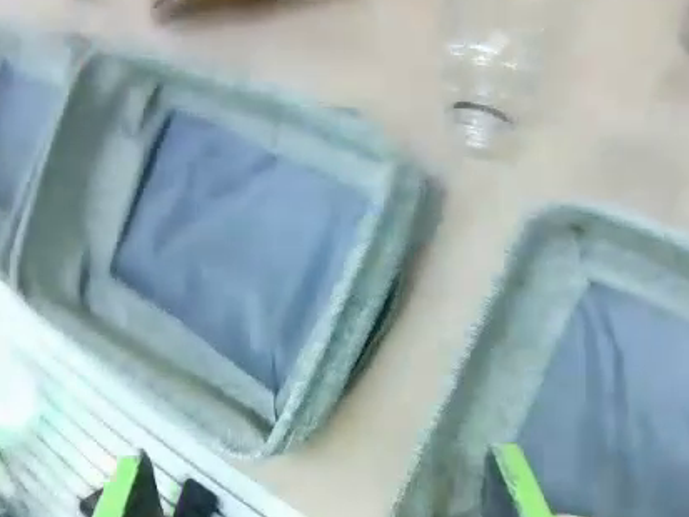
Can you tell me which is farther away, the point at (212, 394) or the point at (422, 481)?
the point at (212, 394)

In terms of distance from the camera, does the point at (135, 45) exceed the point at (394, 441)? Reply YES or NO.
YES

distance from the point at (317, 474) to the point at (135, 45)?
17.6 inches

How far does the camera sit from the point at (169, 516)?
25.0 inches

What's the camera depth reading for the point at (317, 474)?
16.6 inches

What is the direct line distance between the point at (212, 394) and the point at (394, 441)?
5.5 inches

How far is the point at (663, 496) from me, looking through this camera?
12.6 inches

